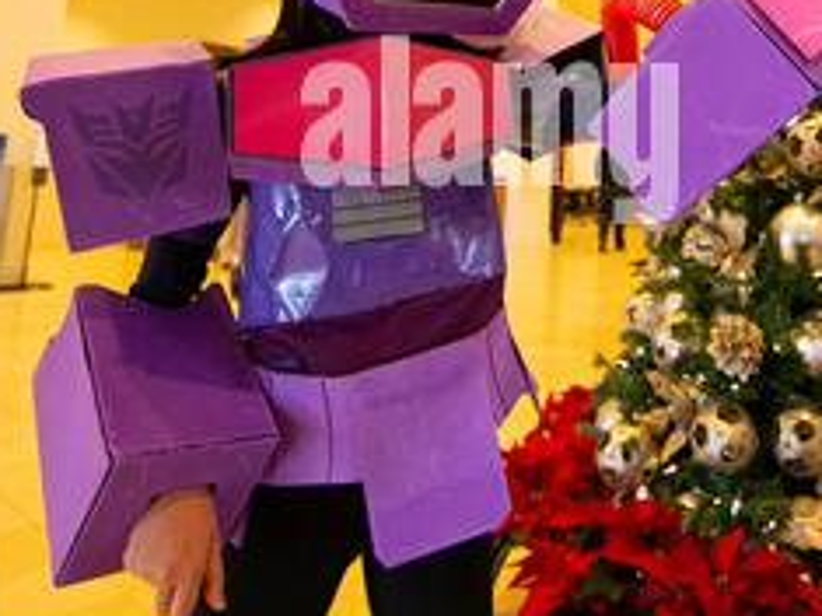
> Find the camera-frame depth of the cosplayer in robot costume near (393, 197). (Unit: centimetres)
120.0 cm.
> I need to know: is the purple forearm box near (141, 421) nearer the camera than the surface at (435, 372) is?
Yes.
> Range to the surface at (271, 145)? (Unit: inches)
44.7 in.
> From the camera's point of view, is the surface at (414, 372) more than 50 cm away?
Yes.
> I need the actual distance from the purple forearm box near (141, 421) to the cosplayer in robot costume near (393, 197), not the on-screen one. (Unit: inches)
15.6 in.
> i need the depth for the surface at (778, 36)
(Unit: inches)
42.6 in.
